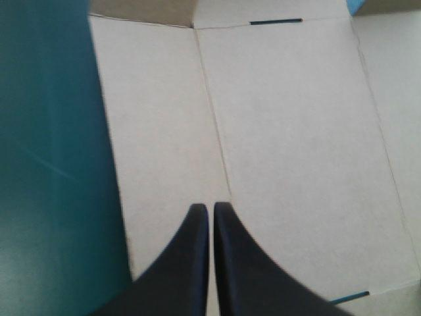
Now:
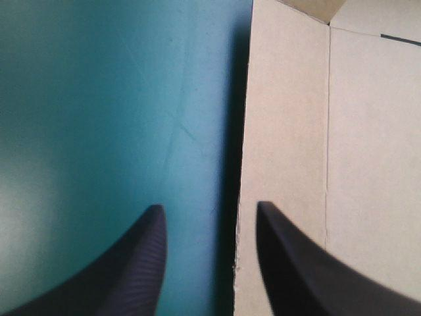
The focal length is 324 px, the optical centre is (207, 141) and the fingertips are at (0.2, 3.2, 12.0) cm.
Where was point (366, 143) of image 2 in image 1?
[261, 137]
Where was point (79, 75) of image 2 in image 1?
out of view
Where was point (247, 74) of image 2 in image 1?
[106, 106]
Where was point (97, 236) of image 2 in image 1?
out of view
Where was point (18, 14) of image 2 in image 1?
out of view
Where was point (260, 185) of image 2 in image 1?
[148, 214]
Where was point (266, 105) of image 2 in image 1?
[136, 131]
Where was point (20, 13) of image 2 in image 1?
out of view
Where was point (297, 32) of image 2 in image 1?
[155, 46]
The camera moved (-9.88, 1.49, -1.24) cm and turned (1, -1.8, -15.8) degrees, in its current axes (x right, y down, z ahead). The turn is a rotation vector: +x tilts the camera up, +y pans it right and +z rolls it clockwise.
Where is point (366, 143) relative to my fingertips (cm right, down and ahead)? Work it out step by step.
In image 1: (261, 137)
Lens distortion: small
With the camera's turn undone = (261, 137) rotated by (-1, 1.8, 15.8) degrees = (270, 159)
Disparity in x = 270 - 366 = -96 px
Pixels from centre = 270 - 207 = 63 px
Depth = (focal length * move right - pixels from centre * move ahead) / disparity = (324 * (-9.88) - 63 * (-1.24)) / (-96) = (-3201.12 - (-78.12)) / (-96) = -3123 / (-96) = 32.5 cm
Right of the camera ≈ 15.7 cm
Down from the camera ≈ 0.1 cm
Offset = (right, down, depth) - fingertips = (15.7, 0.1, 32.5) - (0.2, 3.2, 12.0) = (15.5, -3.1, 20.5) cm
Is that point where the fingertips would close? no
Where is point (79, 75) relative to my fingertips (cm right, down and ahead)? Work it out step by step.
In image 1: out of view, so can't triangulate
Depth by eye ≈ 27.7 cm
Right of the camera = (x - centre x) * depth / focal length = (79 - 207) * 27.7 / 324 = -10.9 cm
Down from the camera = (y - centre y) * depth / focal length = (75 - 141) * 27.7 / 324 = -5.6 cm
Offset = (right, down, depth) - fingertips = (-10.9, -5.6, 27.7) - (0.2, 3.2, 12.0) = (-11.1, -8.8, 15.7) cm
Is that point where the fingertips would close? no
